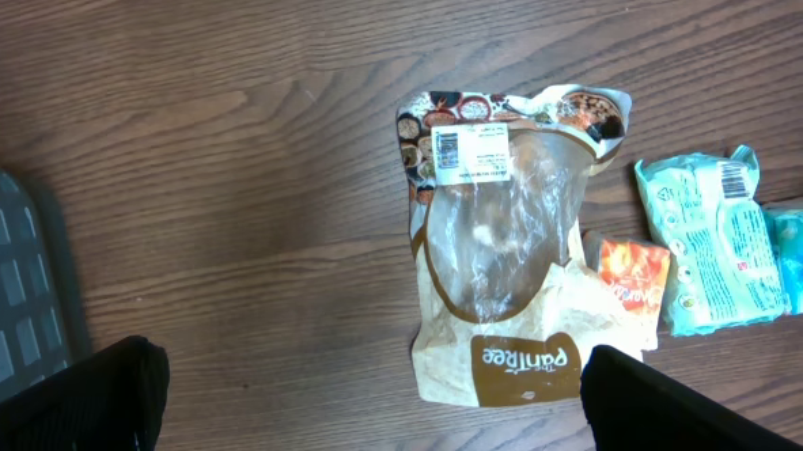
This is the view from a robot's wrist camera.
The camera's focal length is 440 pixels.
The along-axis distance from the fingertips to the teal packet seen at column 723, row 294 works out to 0.165 m.
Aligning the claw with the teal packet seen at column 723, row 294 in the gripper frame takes 0.235 m right and 0.107 m down.
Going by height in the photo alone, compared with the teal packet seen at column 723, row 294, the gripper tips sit lower.
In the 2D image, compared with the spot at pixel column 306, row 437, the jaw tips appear higher.
